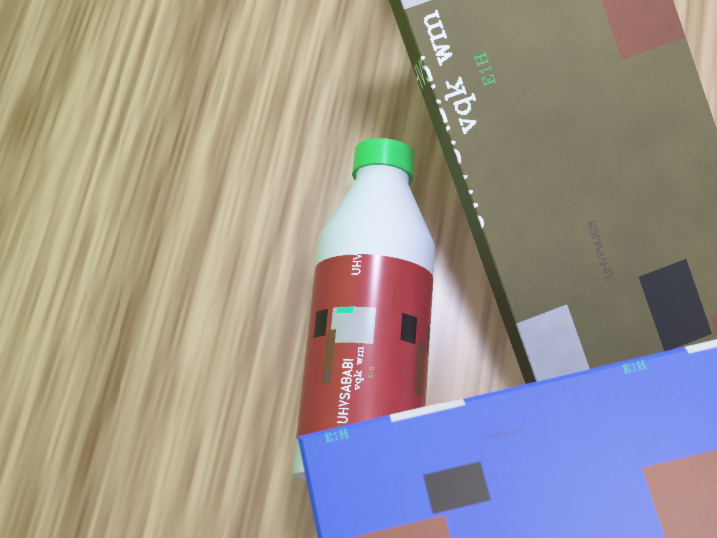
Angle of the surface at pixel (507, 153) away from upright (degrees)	68
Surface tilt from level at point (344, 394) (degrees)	15
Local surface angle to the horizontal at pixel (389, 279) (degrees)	18
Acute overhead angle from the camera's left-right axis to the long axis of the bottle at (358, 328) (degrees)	85
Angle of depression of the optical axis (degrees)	70
